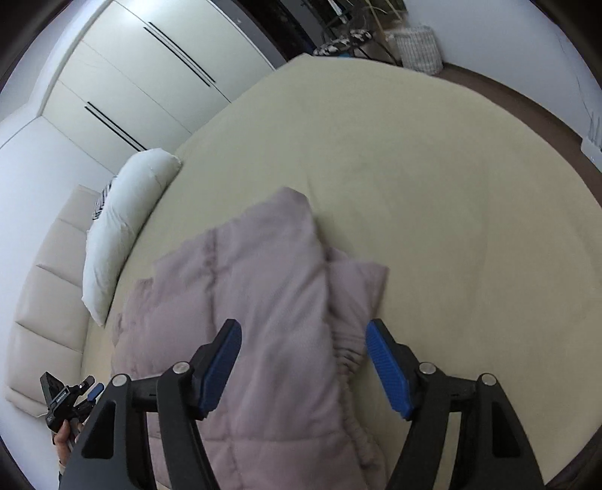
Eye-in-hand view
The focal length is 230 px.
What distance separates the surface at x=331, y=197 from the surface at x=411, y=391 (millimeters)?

263

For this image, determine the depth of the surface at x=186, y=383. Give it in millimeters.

68

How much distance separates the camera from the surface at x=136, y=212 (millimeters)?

801

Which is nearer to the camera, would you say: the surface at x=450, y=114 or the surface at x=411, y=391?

surface at x=411, y=391

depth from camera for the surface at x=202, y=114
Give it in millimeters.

1637

